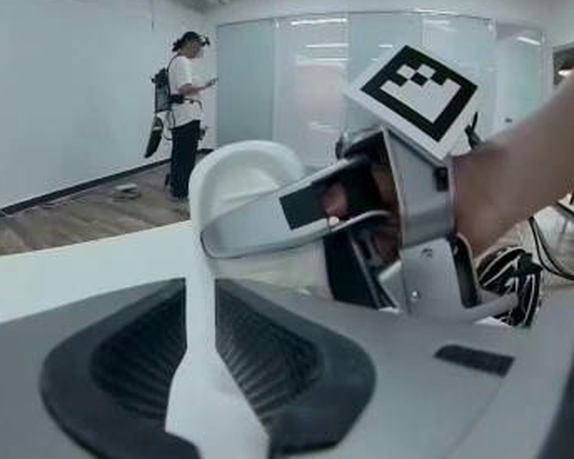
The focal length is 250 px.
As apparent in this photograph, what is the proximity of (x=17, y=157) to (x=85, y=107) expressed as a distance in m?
0.896

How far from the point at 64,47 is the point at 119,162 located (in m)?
1.494

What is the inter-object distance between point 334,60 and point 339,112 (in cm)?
77.4

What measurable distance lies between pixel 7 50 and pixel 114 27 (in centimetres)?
131.1

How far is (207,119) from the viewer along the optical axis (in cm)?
382.2

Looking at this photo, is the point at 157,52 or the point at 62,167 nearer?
the point at 62,167

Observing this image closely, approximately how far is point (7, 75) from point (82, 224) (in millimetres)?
1447

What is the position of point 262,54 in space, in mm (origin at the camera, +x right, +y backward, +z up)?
(-231, -3381, 2712)

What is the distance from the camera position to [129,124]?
2.468m

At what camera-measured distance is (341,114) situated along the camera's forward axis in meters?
3.606

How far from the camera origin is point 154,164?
10.239ft

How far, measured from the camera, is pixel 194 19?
300.0 centimetres

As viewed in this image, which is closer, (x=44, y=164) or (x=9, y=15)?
(x=9, y=15)

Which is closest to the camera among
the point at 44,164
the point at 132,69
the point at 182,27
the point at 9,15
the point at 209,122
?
the point at 9,15

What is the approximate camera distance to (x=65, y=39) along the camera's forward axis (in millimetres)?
1281

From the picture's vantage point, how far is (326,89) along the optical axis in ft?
11.441

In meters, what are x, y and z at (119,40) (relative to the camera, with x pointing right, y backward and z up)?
(-1.783, -1.871, 2.092)

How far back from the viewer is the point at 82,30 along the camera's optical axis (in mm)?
1404

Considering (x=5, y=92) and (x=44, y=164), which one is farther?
(x=44, y=164)

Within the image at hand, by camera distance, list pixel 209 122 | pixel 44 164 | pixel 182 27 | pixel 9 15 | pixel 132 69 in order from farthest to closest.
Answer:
pixel 209 122 > pixel 182 27 > pixel 132 69 > pixel 44 164 > pixel 9 15

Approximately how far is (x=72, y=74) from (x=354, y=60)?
367.7cm

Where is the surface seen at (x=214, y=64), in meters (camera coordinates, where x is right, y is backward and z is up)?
(-1.094, -3.539, 2.770)

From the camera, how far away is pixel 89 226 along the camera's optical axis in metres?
1.602
